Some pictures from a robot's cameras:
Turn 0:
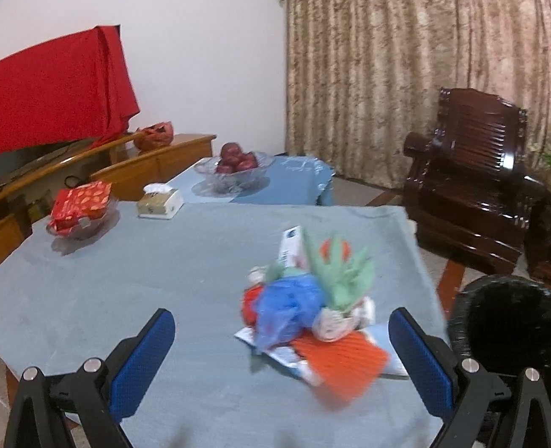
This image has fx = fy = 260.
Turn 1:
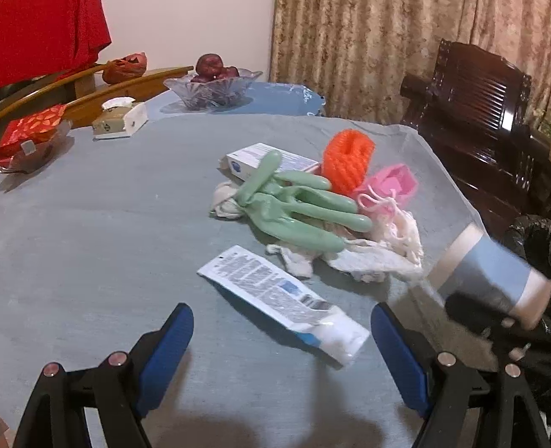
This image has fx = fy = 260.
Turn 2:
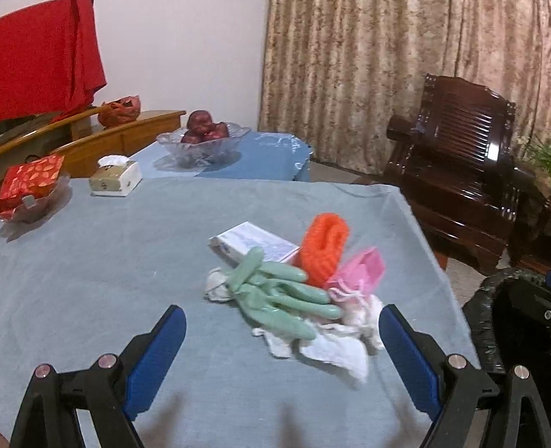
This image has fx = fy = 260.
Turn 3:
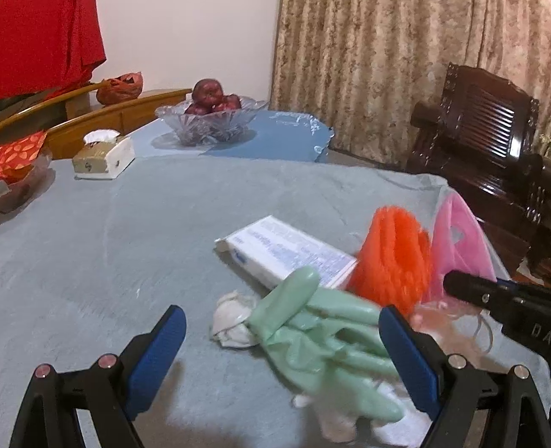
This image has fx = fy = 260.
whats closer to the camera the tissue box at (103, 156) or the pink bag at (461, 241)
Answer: pink bag
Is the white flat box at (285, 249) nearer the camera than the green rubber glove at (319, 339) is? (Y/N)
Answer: N
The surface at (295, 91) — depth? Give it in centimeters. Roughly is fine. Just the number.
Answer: 219
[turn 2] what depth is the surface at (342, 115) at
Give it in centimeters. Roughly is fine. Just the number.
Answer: 208
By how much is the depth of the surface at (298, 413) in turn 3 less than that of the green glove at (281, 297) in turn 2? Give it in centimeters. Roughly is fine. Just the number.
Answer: 12
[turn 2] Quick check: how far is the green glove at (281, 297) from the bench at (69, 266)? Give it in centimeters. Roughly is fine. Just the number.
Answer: 35
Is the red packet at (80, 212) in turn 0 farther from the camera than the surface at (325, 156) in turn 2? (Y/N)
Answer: N
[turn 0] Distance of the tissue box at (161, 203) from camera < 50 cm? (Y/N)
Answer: N
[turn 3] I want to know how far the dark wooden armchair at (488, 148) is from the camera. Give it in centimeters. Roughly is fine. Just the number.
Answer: 119
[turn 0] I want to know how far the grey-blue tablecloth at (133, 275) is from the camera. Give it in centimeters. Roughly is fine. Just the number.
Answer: 46
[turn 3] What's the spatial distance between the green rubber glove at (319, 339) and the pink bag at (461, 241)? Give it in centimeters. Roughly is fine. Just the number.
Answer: 12
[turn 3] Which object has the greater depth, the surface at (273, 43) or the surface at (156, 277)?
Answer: surface at (273, 43)
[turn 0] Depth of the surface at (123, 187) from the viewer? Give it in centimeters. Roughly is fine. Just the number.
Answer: 122
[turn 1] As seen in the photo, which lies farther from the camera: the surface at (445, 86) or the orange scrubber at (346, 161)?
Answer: surface at (445, 86)
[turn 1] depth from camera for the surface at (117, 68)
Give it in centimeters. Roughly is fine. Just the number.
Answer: 98
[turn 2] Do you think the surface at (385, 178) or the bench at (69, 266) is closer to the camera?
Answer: bench at (69, 266)
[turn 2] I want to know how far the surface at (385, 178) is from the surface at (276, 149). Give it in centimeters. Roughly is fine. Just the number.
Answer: 72
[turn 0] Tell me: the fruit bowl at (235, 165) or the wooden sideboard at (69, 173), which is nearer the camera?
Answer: fruit bowl
